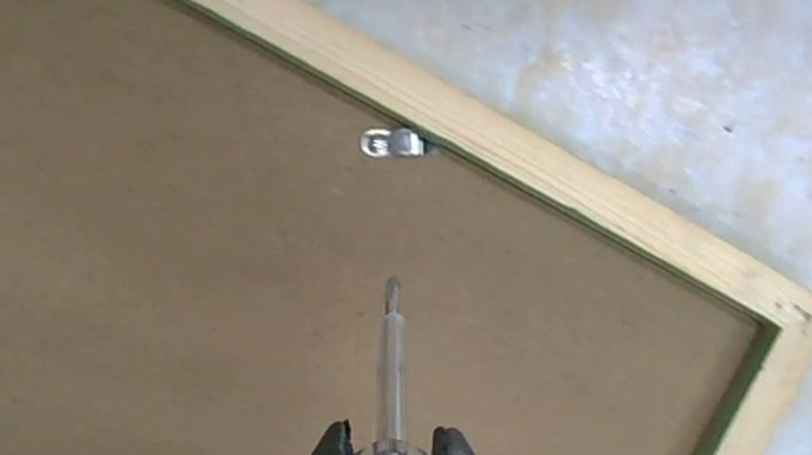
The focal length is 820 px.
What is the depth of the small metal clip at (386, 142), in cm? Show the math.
Physical size ≈ 1.9 cm
Endpoints: (361, 144), (423, 141)
Size in the image = sqrt((423 - 361)^2 + (144 - 141)^2) = 62 px
Distance = focal length * physical size / size in the image = 820 * 1.9 / 62 = 25.1 cm
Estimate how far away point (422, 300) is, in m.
0.255
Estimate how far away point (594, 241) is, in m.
0.260
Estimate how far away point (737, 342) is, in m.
0.270
